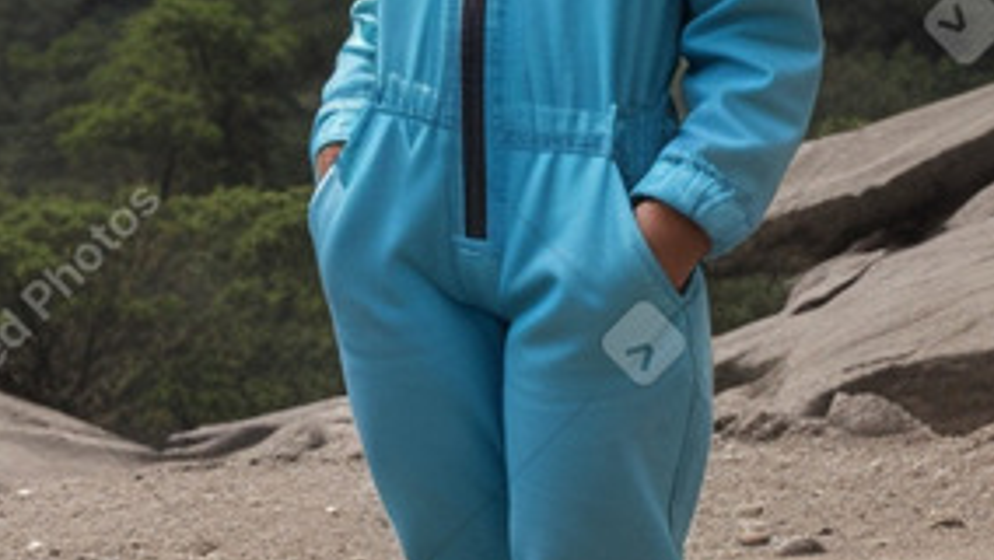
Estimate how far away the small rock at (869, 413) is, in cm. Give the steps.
Opposite edges: (823, 418), (917, 418)
Actual size ≈ 18.5 cm
Size in pixels = 917 − 823 = 94 px
Focal length ≈ 2790 px
Distance = focal length × actual size ÷ size in pixels = 2790 × 18.5 ÷ 94 = 549.1 cm
